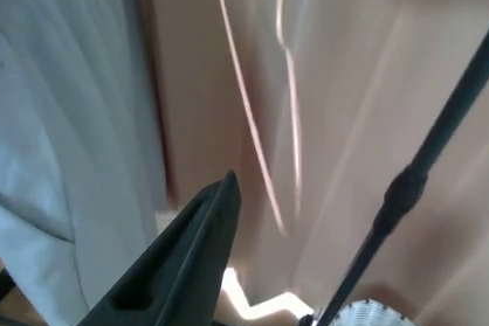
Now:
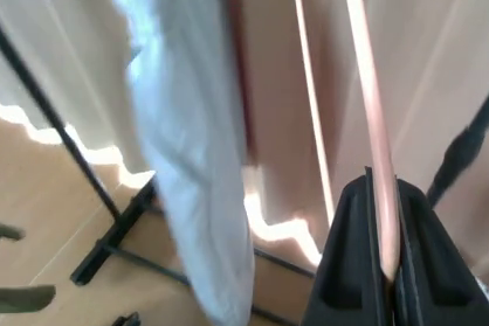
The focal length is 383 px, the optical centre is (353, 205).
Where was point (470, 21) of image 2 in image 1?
[410, 67]
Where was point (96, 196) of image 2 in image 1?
out of view
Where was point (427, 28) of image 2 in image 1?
[366, 72]
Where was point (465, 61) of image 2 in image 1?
[404, 106]
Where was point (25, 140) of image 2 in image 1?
out of view
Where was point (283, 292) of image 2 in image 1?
out of view
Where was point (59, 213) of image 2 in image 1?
out of view
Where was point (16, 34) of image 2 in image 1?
out of view
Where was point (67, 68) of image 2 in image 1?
out of view
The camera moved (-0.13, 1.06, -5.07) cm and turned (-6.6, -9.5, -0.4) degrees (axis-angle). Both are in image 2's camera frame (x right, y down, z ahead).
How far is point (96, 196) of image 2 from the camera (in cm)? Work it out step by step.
Match in image 1: out of view, so can't triangulate
Depth ≈ 116.8 cm
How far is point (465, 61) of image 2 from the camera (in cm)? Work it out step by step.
Match in image 1: (404, 106)
Lens distortion: small
Without the rotation = (404, 106) rotated by (6.6, 9.5, 0.4) degrees = (475, 53)
Disparity in x = 475 - 465 = 10 px
Pixels from centre = 475 - 353 = 122 px
Depth = (focal length · move right - pixels from centre · move ahead) / disparity = (383 · (-0.13) - 122 · (-5.07)) / 10 = (-49.79 - (-618.54)) / 10 = 568.75 / 10 = 56.9 cm
